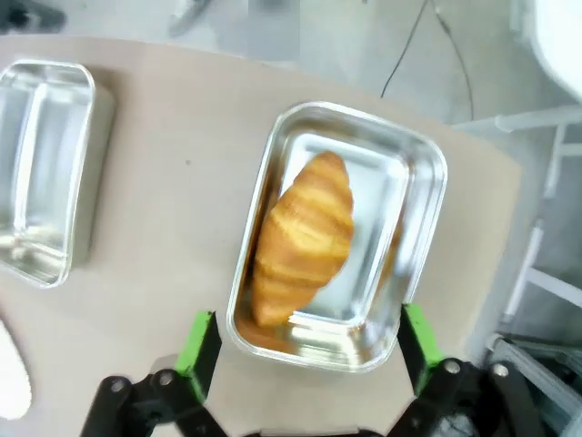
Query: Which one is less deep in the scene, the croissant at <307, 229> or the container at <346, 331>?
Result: The croissant
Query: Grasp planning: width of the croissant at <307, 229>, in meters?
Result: About 0.065 m
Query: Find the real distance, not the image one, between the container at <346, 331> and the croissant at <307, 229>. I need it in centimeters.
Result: About 11.3 cm
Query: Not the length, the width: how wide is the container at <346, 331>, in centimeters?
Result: About 12.7 cm
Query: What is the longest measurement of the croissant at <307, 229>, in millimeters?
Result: About 125 mm
